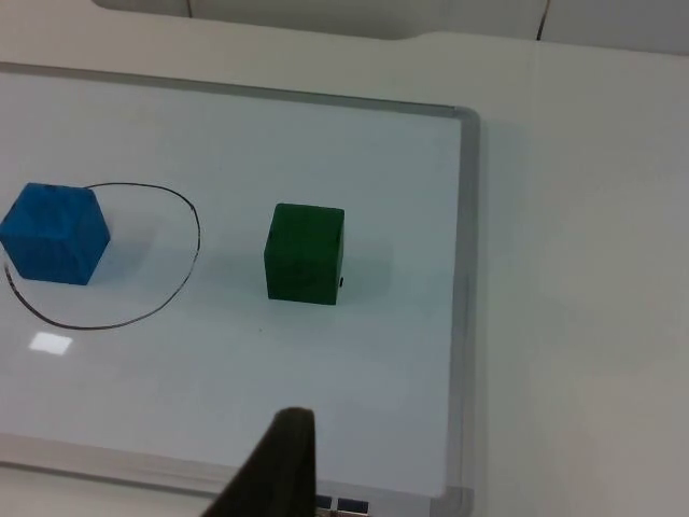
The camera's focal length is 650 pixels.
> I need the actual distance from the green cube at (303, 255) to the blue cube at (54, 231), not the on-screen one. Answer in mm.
About 167 millimeters apart.
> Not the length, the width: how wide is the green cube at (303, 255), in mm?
It's about 51 millimeters across.
